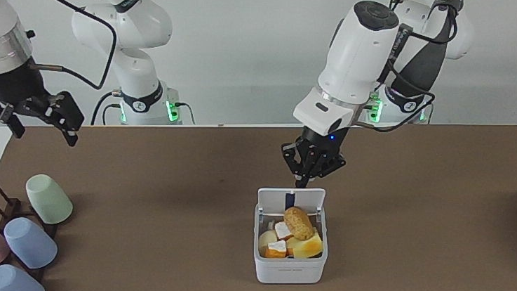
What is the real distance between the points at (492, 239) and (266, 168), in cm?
58.9
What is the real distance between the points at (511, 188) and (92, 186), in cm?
108.8
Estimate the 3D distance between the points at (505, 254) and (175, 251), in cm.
77.1
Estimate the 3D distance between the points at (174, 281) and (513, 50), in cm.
170.9
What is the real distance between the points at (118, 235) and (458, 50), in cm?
96.9
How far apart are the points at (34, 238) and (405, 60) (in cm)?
79.6
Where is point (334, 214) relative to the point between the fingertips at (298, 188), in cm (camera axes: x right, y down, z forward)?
9.9, 5.6, 21.7
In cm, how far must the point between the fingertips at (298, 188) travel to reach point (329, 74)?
25.5
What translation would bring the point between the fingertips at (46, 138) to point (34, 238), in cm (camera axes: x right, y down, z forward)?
-12.1, 17.9, 17.5
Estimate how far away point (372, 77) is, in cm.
64.9
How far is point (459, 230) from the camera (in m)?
1.046
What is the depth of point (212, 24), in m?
1.655
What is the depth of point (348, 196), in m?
1.106
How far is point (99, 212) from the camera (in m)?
1.056
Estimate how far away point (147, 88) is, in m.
1.247
